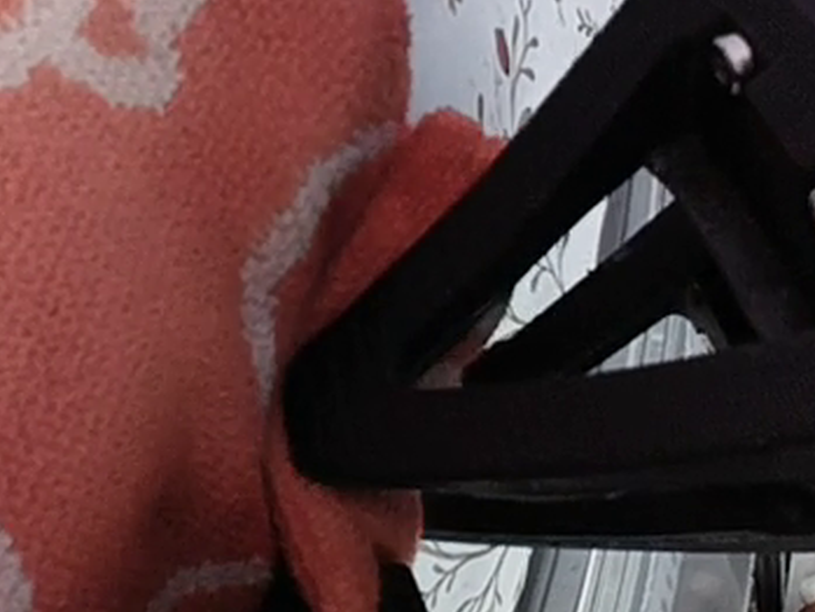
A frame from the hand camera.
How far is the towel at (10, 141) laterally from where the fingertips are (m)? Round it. left 0.03 m
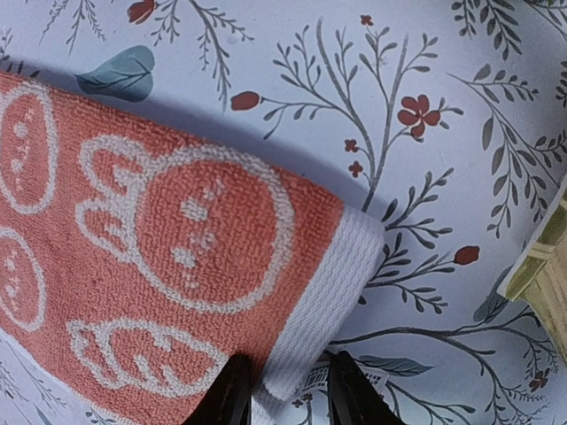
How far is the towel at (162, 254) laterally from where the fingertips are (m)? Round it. left 0.04 m
